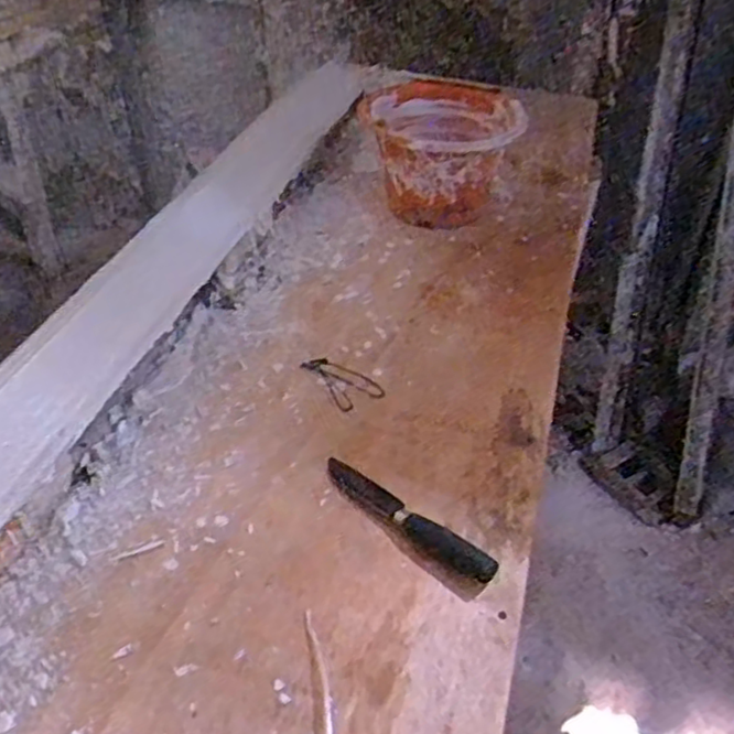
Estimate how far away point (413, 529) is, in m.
0.73
